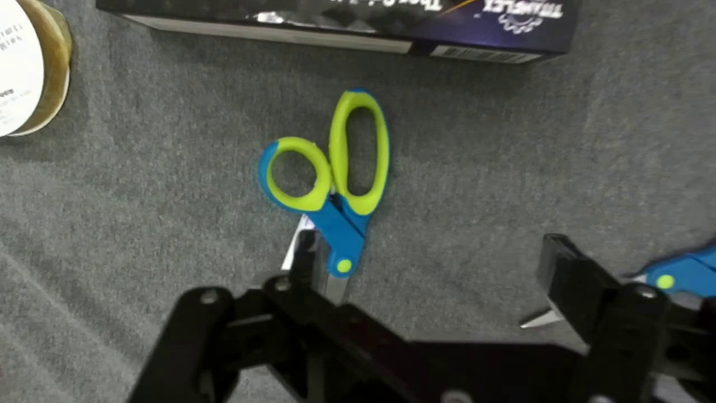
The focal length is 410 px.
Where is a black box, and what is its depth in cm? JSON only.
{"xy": [335, 22], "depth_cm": 20.2}
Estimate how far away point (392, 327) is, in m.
0.30
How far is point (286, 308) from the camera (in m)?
0.10
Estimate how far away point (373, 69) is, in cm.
26.1
